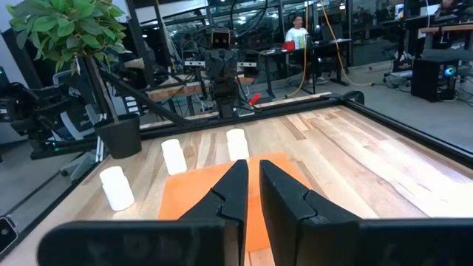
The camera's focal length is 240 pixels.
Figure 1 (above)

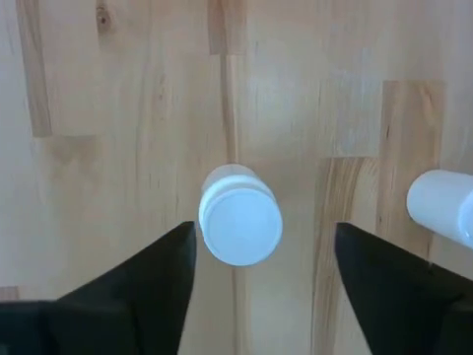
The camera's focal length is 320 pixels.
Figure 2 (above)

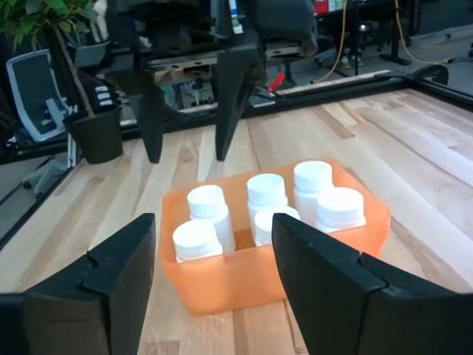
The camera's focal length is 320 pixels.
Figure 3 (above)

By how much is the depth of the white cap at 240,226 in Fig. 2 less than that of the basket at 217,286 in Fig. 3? 0.114 meters
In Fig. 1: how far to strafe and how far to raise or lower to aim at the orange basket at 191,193 left 0.075 meters; down 0.152 meters
